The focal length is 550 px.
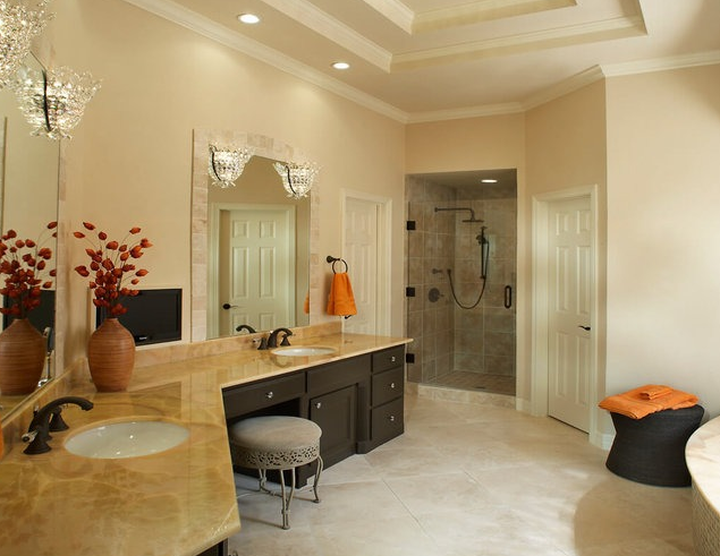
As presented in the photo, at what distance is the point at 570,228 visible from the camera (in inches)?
177

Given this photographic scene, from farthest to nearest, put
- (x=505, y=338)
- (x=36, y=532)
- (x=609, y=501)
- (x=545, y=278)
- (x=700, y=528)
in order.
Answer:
(x=505, y=338) → (x=545, y=278) → (x=609, y=501) → (x=700, y=528) → (x=36, y=532)

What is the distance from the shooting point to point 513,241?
6.51 metres

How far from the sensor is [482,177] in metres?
5.54

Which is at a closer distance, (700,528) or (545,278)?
(700,528)

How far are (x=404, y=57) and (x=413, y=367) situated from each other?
2974 millimetres

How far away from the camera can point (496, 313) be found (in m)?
6.62

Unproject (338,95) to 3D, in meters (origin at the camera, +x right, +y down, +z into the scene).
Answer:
(-0.17, -1.49, 4.49)

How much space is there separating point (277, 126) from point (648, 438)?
3.15 meters

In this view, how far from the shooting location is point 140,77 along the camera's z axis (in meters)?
2.95

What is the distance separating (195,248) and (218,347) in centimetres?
62

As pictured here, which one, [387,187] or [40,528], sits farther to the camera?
[387,187]

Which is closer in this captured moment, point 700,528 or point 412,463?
point 700,528

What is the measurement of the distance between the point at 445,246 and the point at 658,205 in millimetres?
2753

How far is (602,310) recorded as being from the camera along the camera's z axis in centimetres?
407

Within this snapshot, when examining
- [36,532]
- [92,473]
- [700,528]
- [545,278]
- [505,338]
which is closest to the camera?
[36,532]

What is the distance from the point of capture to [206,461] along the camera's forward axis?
1562mm

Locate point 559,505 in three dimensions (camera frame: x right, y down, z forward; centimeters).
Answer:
(111, 127, 308)

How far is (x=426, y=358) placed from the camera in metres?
5.91

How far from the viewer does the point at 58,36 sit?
2238 millimetres

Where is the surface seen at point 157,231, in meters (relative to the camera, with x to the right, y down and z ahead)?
(-1.11, -0.26, 3.06)

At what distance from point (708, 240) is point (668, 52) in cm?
131

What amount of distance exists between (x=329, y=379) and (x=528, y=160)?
109 inches
